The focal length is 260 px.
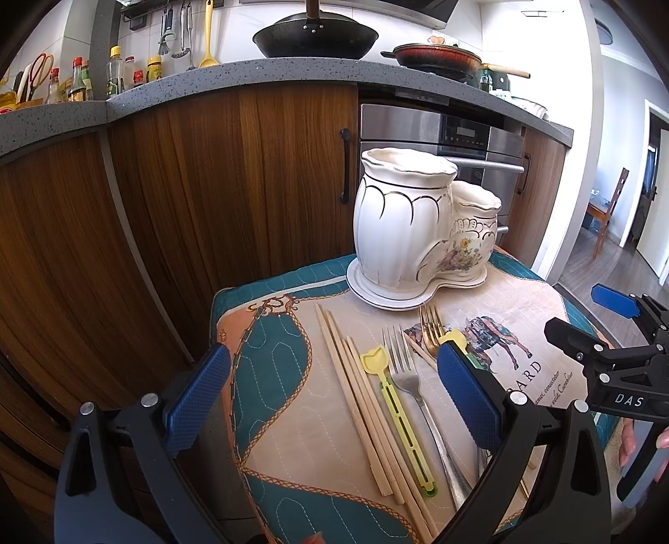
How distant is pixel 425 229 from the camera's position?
19.5 cm

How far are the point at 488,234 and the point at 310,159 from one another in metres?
0.337

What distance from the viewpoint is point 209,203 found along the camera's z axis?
41.9cm

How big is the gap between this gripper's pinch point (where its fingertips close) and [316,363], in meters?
0.095

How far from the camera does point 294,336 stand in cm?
23.5

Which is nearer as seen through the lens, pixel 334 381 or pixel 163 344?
pixel 334 381

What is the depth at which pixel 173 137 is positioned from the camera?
327 mm

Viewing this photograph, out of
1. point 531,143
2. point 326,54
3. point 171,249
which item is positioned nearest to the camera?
point 171,249

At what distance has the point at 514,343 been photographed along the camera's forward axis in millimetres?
219

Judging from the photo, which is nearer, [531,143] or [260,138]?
[260,138]

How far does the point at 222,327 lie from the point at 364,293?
15.3cm

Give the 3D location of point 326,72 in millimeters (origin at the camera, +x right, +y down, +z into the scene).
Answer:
(-8, -330, 327)

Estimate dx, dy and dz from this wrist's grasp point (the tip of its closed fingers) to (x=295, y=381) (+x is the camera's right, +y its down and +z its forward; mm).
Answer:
(-29, 53, 68)

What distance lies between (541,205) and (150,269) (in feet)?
4.366

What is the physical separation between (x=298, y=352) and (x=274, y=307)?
62 millimetres

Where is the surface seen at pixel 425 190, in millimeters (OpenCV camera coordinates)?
(72, -65, 181)

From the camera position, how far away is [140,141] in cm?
30.3

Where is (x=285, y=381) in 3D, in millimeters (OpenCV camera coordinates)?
(-38, 88, 197)

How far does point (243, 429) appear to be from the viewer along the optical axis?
16.3 cm

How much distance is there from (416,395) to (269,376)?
4.83 inches

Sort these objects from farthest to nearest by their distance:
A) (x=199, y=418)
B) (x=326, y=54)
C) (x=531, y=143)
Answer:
(x=531, y=143) > (x=326, y=54) > (x=199, y=418)

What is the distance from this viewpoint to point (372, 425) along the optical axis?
0.550 ft

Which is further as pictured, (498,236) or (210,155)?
(498,236)

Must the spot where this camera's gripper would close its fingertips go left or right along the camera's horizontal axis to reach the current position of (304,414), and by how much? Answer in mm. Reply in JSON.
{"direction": "left", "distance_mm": 20}

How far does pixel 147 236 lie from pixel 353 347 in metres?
0.437

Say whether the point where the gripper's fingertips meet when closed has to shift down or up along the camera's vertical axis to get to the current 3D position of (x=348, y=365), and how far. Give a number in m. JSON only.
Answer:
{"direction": "down", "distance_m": 0.043}

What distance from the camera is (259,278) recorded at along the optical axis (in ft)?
1.793
